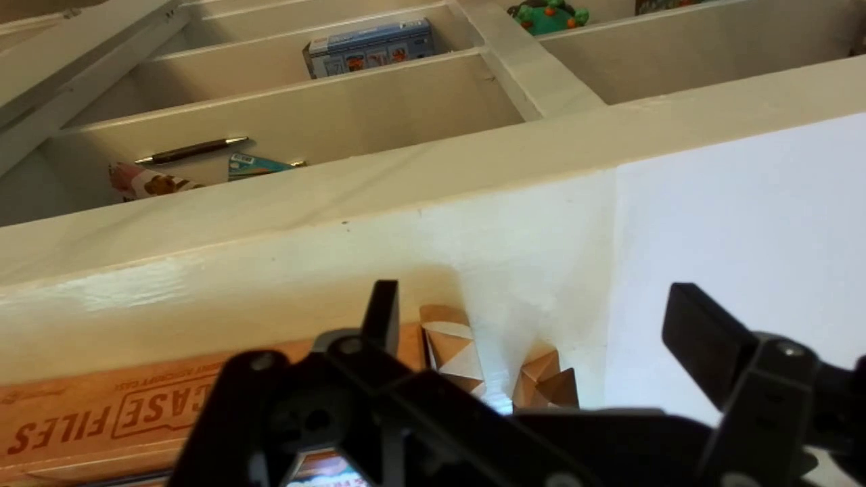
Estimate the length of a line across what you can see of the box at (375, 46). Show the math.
Actual size ≈ 19.5 cm
Endpoints: (305, 60), (431, 35)
Size in the image = sqrt((431 - 305)^2 + (60 - 35)^2) = 128 px
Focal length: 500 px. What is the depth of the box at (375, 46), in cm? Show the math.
Distance = focal length * actual size / size in the image = 500 * 19.5 / 128 = 76.2 cm
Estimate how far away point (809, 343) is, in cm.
32.8
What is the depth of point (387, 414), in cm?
9.3
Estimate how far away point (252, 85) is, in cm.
82.6
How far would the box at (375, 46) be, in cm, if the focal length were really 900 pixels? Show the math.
Distance = focal length * actual size / size in the image = 900 * 19.5 / 128 = 137.1 cm
